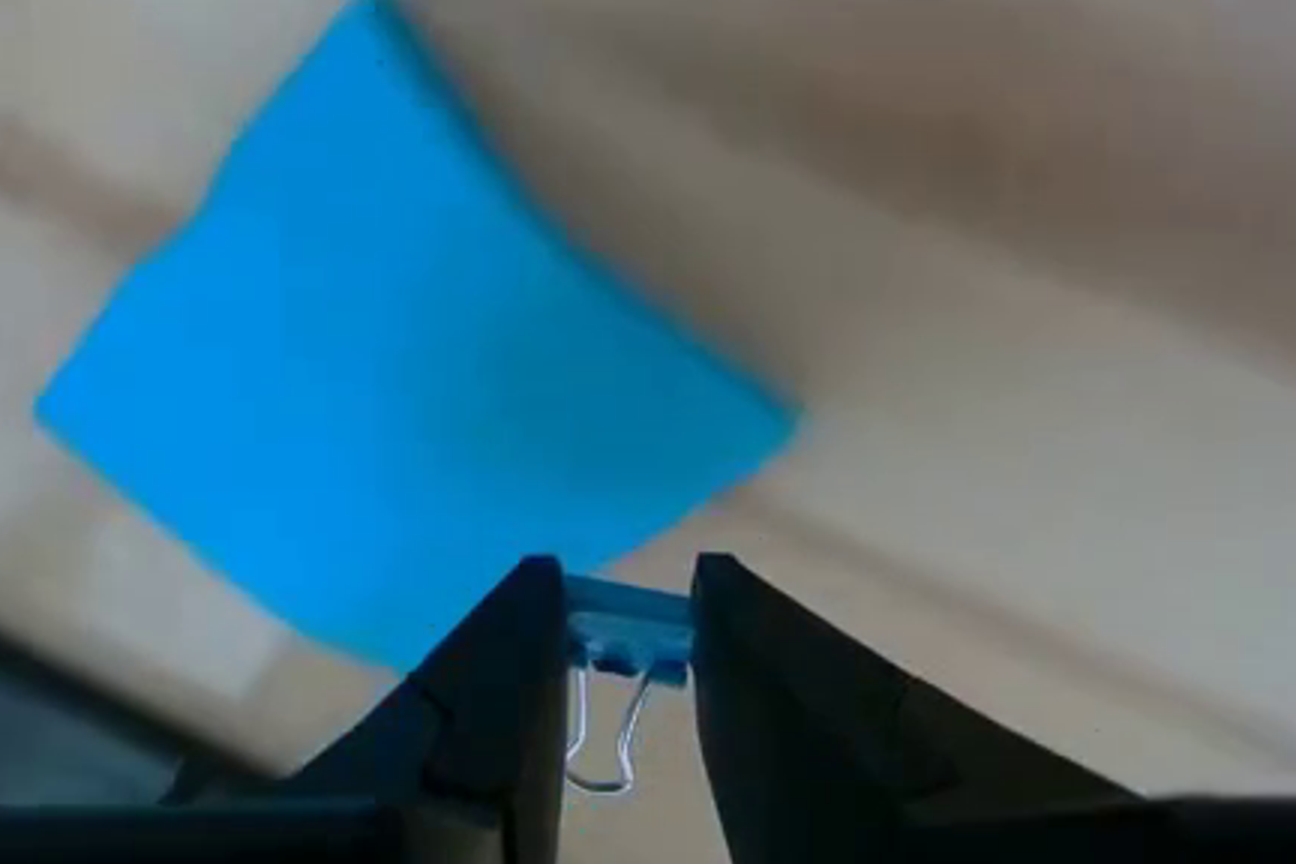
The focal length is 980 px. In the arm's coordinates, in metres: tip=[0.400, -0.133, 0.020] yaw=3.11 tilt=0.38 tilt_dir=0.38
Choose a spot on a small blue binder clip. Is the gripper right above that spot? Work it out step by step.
Small blue binder clip: pixel (625, 637)
Going straight down, the gripper lands at: (617, 588)
Gap right in the picture ≈ 0.004 m
Gap up in the picture ≈ 0.000 m
Picture right, in the arm's axes = (cos(yaw), sin(yaw)) = (cos(3.11), sin(3.11)) = (-1.000, 0.032)
Picture up, in the arm's axes = (-sin(yaw), cos(yaw)) = (-0.032, -1.000)
Move = gap right × picture right + gap up × picture up = 0.004 × (-1.000, 0.032) + 0.000 × (-0.032, -1.000) = (-0.004, 0.000) m
New position = tip + move = (0.400, -0.133) + (-0.004, 0.000) = (0.396, -0.133) m
Distance to move = √((-0.004)² + 0.000²) = 0.004 m
Lined up (within 0.02 m)? 0.004 < 0.02, so yes
